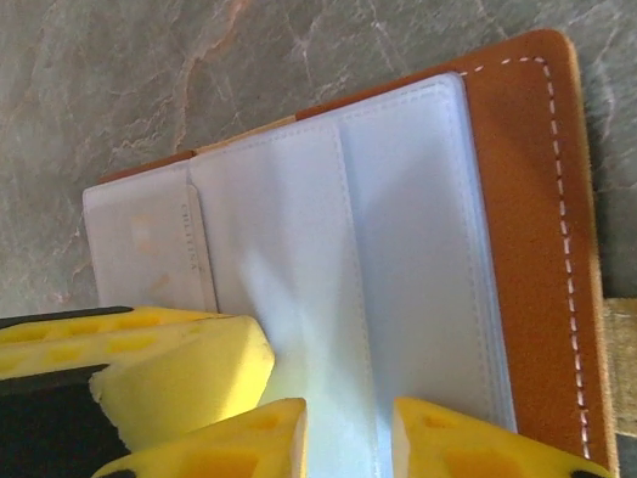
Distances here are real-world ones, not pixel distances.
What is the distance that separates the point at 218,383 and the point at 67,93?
157 millimetres

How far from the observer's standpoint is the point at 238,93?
127 mm

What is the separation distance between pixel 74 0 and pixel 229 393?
16.8 centimetres

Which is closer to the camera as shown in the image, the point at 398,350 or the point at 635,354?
the point at 635,354

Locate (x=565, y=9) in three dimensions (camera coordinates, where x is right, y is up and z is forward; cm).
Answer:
(3.9, 3.6, 7.2)

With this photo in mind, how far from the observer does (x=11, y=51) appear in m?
0.237

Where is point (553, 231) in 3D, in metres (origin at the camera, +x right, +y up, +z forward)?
(0.036, 0.001, 0.070)

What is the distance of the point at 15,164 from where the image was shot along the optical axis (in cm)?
25.0

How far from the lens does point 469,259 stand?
0.079m

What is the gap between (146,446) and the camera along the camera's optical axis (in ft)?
0.286

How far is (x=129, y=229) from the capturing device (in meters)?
0.150

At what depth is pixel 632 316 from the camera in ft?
0.221

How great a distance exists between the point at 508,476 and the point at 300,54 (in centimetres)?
9.5

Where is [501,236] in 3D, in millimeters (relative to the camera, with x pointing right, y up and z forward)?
(30, 0, 75)

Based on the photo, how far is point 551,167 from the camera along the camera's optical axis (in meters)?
0.069

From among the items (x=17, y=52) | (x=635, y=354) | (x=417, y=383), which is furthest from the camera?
(x=17, y=52)

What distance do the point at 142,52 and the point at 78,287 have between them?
0.352ft

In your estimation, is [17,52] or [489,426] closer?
[489,426]

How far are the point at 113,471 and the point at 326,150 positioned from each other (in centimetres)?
6.5

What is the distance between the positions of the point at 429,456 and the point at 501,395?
0.064 ft

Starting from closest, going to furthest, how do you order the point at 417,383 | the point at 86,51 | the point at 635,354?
the point at 635,354 < the point at 417,383 < the point at 86,51

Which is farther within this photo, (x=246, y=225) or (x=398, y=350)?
(x=246, y=225)

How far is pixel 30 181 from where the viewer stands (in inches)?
9.31
